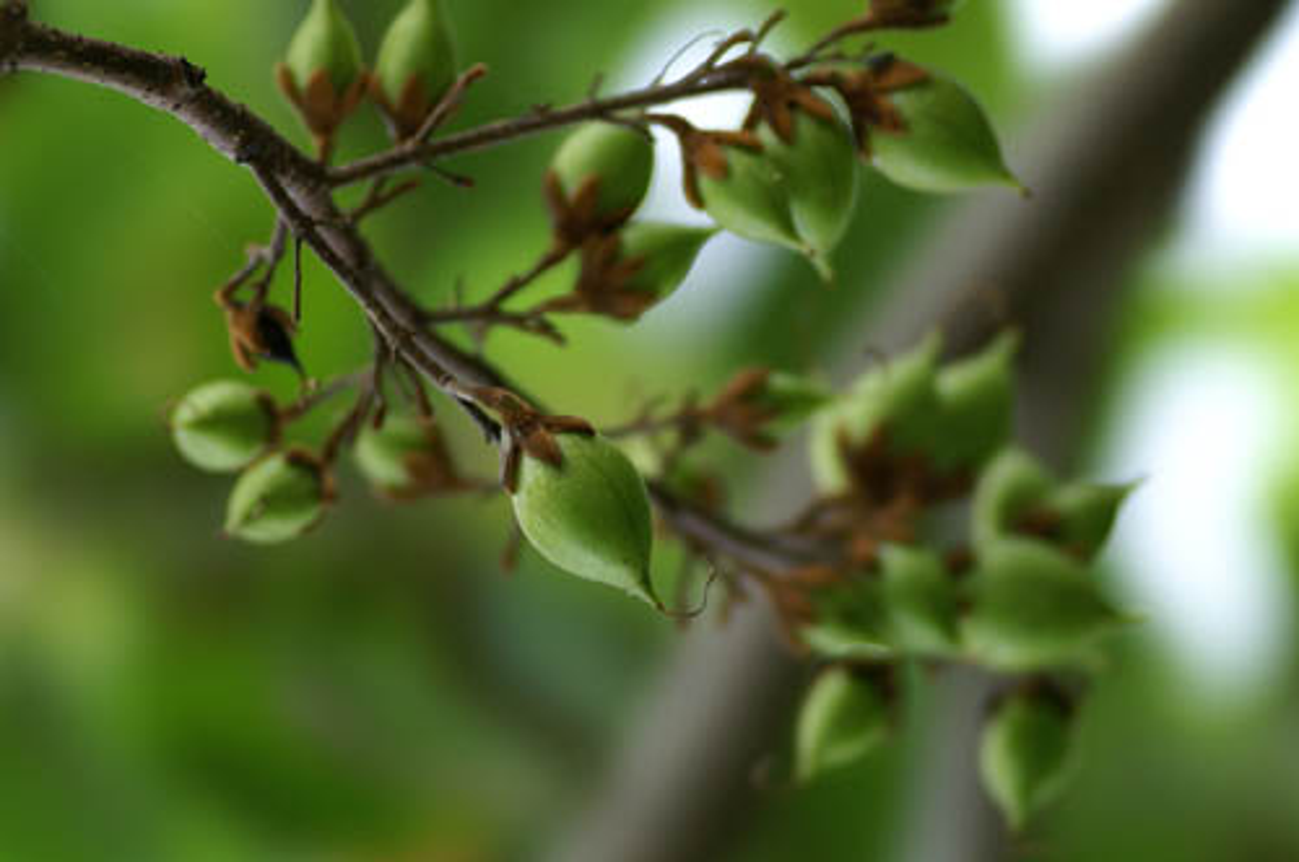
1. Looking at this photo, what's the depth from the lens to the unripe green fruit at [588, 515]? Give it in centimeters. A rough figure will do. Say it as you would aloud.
Thirty-eight centimetres.
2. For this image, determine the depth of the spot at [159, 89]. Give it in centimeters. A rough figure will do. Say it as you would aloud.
Thirty-seven centimetres.
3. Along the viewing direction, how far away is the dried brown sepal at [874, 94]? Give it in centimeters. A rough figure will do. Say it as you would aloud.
Forty-four centimetres.
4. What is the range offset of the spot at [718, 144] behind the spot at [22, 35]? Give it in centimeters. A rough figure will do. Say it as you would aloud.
Eight centimetres.
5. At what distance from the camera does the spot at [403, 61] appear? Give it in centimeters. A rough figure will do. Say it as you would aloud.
Forty-six centimetres.
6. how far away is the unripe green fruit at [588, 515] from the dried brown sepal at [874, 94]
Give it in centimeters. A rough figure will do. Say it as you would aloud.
Eleven centimetres.
